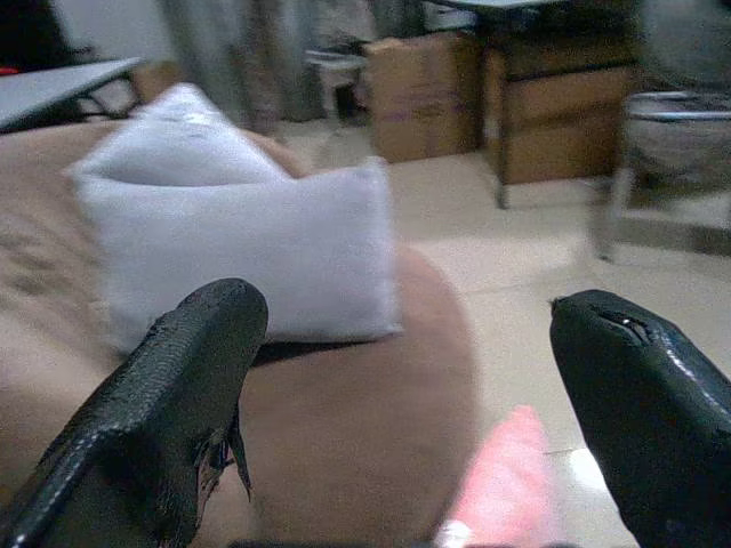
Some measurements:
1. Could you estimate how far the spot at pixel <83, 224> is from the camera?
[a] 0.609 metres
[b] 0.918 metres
a
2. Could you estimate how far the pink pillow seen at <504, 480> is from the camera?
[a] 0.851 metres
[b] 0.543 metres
b
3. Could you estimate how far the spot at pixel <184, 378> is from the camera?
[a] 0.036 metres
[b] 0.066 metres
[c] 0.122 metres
b
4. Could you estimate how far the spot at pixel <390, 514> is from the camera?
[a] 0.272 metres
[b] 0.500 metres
b
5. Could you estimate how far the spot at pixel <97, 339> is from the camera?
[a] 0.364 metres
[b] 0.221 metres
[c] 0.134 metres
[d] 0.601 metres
d
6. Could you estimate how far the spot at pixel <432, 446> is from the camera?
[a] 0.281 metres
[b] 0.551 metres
b
